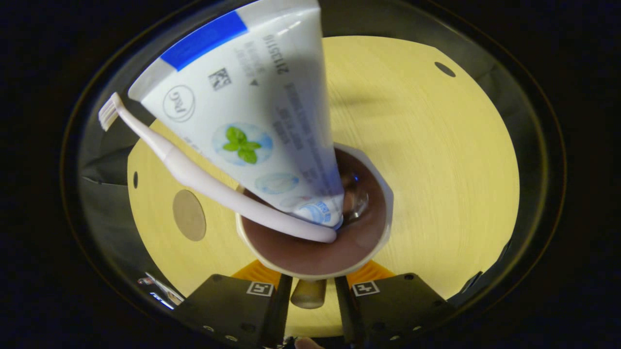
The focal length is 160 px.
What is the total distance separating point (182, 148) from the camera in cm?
21.2

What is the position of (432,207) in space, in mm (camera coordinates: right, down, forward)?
(150, 40, 149)

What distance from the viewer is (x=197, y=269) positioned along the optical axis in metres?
0.18

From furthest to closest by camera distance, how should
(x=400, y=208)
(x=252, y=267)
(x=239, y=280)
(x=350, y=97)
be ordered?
(x=350, y=97)
(x=400, y=208)
(x=252, y=267)
(x=239, y=280)

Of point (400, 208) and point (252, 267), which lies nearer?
point (252, 267)

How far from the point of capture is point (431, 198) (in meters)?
0.15

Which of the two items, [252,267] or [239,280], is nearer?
[239,280]

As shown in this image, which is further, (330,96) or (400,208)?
(330,96)

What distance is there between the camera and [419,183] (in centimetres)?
15.6

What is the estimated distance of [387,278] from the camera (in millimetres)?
64

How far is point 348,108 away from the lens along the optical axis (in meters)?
0.18

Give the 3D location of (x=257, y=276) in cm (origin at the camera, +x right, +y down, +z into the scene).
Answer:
(-3.4, 7.0, 7.7)

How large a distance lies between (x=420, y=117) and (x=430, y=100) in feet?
0.18

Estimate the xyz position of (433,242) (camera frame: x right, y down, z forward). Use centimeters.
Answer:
(15.8, 9.4, 14.1)

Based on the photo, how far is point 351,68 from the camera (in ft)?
0.61

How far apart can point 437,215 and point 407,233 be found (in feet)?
0.17

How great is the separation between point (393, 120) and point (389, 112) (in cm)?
1.5

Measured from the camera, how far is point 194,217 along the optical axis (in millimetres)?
188

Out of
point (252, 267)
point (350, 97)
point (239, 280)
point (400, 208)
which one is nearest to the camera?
point (239, 280)

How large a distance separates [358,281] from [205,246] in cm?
22.6

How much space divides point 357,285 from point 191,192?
25.2cm

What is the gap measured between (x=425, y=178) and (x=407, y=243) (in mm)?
92

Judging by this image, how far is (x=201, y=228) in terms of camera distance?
0.604 ft
